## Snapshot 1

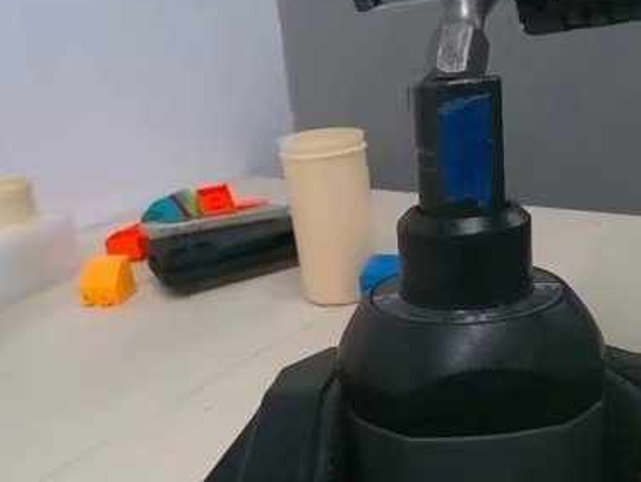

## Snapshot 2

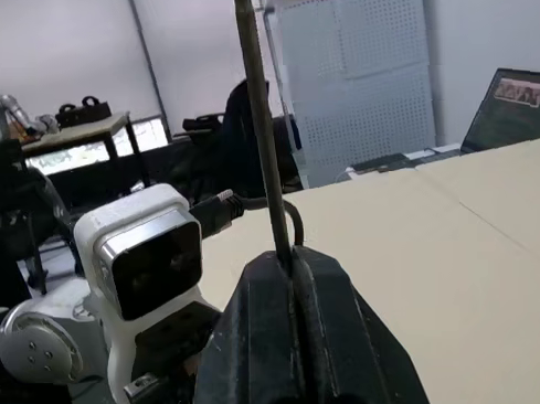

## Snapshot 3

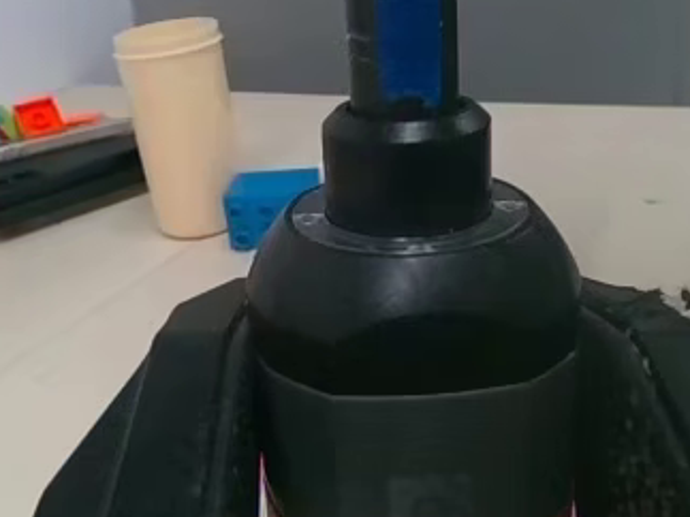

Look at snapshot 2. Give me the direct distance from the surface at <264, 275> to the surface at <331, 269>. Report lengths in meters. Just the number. 0.012
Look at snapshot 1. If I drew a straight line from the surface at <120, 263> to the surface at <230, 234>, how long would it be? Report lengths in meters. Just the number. 0.087
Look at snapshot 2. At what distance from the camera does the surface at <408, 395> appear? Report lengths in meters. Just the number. 0.061
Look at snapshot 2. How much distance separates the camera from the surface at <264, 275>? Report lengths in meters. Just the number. 0.079
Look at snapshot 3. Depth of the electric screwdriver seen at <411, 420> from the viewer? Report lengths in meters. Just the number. 0.075
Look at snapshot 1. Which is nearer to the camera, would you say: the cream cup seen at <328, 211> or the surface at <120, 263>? cream cup seen at <328, 211>
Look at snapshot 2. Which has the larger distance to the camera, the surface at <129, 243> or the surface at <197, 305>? surface at <197, 305>
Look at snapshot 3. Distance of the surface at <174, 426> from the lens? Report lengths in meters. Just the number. 0.068
